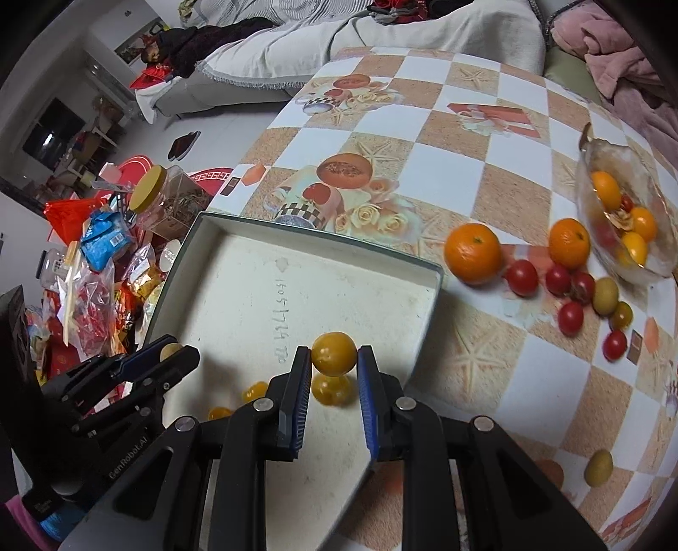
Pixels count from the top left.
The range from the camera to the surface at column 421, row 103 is 21.8 cm.
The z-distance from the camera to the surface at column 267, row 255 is 21.1 cm.
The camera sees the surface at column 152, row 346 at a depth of 16.3 cm.
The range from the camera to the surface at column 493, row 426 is 6.3 cm.
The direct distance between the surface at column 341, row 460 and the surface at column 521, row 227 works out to 21.0 cm.
